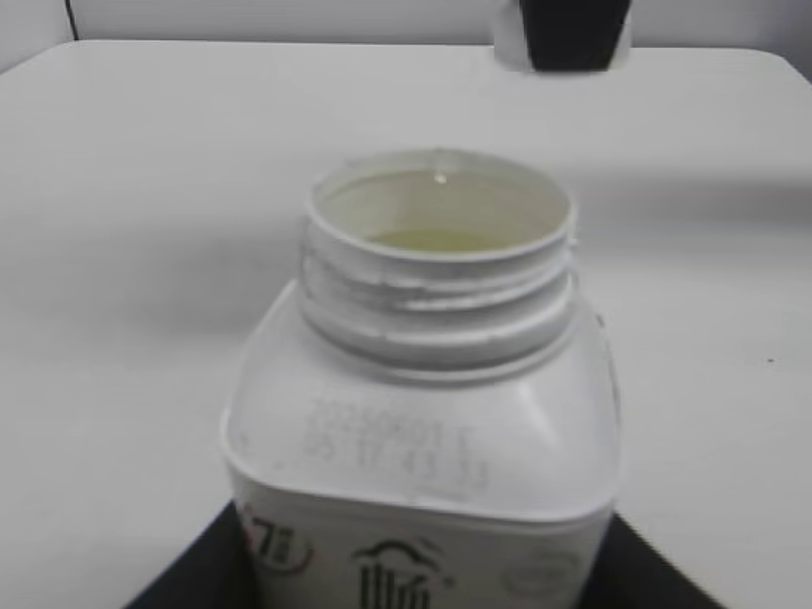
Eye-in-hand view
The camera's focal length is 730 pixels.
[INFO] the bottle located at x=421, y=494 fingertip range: 3.7 centimetres
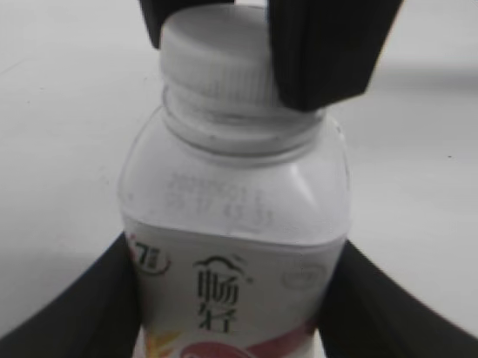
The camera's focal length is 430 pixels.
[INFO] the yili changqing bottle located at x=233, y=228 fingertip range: 3.6 centimetres
